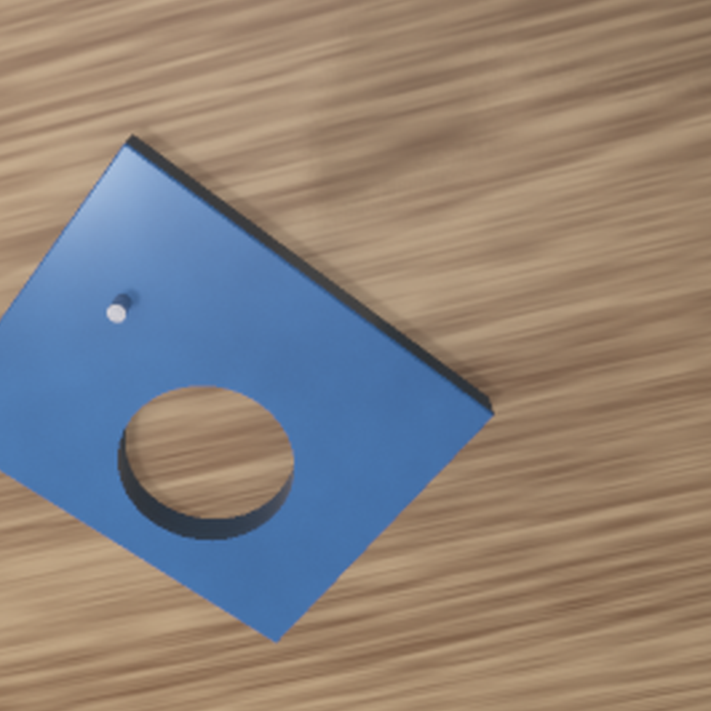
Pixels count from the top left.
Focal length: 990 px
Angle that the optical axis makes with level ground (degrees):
66
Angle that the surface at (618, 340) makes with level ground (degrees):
0
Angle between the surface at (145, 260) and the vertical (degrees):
90
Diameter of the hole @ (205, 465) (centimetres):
4
